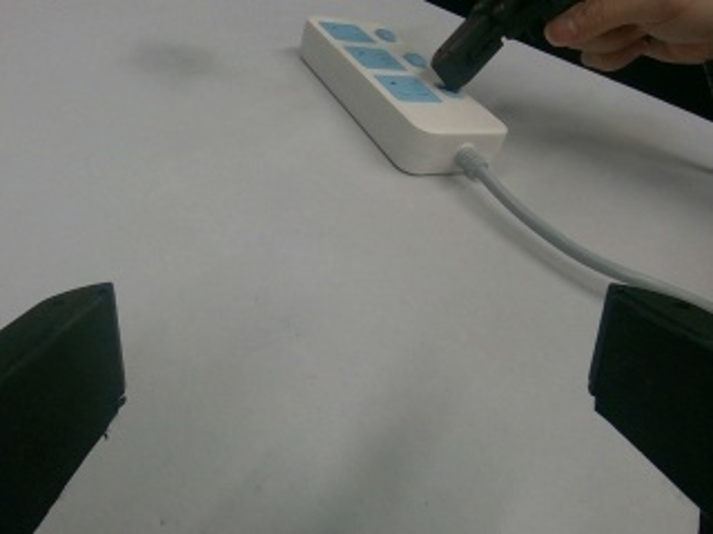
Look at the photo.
Depth estimate for the spot at pixel (163, 263), please. Report lengths in metres. Number only.
0.185
Depth estimate for the spot at pixel (393, 172), please. Report lengths in metres. Number only.
0.281
Depth estimate for the power strip seen at (402, 94), please. Report lengths in metres. Number only.
0.291
